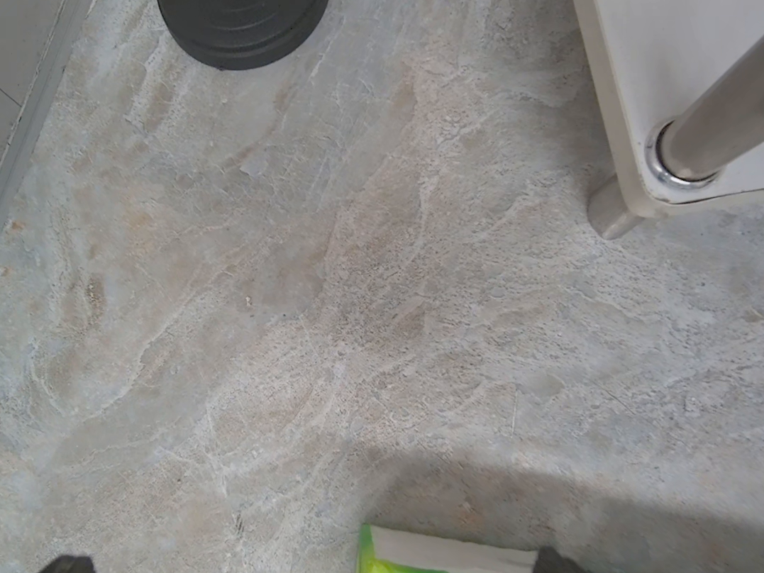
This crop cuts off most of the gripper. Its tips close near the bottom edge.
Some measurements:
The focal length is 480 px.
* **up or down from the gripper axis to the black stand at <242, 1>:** Up.
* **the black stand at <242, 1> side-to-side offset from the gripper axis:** Left: 4 centimeters.
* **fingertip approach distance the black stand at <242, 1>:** 27 centimeters.
